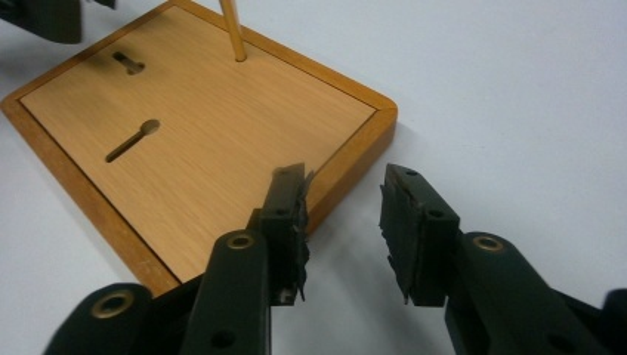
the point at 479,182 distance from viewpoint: 140 millimetres.
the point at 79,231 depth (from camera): 146 millimetres.
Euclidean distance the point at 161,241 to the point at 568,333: 115 millimetres.
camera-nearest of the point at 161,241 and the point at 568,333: The point at 568,333.
